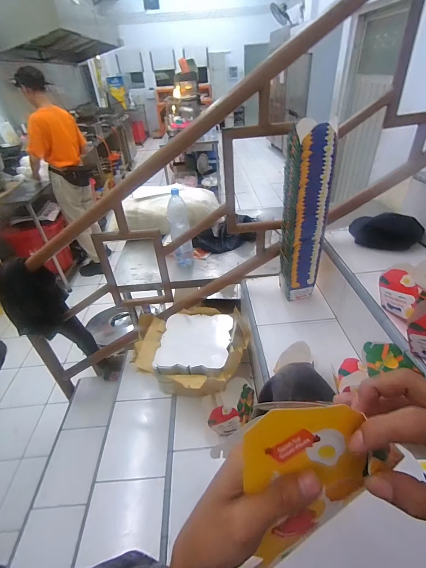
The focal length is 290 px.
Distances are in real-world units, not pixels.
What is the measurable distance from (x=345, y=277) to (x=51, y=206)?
90.61 inches

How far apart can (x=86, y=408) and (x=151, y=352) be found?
29.82 inches

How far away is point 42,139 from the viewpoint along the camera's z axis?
2020mm

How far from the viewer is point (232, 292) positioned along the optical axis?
5.747 feet

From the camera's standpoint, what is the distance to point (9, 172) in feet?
7.53

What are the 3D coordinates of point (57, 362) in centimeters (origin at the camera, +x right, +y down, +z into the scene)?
(-74.1, 37.5, 138.0)

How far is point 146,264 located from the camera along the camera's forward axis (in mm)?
1306

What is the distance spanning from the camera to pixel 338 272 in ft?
3.02

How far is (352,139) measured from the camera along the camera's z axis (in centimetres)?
197.5

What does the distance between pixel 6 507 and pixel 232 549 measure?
1668mm

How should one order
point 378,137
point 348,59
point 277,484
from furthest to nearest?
point 348,59 > point 378,137 > point 277,484

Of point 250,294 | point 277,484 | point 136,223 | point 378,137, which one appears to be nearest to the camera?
point 277,484

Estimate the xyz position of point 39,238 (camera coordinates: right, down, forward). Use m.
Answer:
(-1.319, -0.345, 2.224)

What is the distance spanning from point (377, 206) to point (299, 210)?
3.272ft

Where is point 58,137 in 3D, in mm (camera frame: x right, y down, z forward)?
(-1100, -1049, 2085)

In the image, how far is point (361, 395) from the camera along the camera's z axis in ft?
0.67

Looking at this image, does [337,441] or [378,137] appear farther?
[378,137]

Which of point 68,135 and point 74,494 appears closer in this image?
point 74,494

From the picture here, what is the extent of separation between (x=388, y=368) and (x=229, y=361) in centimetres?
42.9

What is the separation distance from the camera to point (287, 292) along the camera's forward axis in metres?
1.02

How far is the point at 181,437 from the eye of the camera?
87.0 centimetres

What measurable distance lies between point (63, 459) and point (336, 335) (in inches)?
47.50
